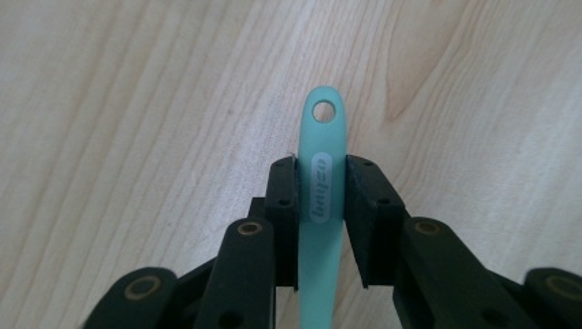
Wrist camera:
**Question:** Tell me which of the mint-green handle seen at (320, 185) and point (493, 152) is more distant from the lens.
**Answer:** point (493, 152)

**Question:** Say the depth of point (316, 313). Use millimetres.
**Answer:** 103

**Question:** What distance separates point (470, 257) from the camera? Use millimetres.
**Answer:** 60

